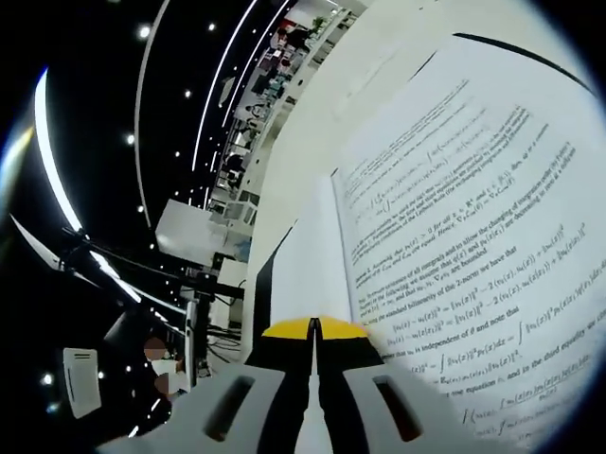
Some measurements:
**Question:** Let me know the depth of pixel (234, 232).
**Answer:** 363.7 centimeters

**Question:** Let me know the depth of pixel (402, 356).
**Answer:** 7.7 centimeters

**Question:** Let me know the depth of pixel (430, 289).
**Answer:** 7.8 centimeters

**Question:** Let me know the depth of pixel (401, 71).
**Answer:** 14.9 centimeters

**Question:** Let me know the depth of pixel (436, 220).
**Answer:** 8.5 centimeters

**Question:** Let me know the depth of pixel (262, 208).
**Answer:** 62.8 centimeters

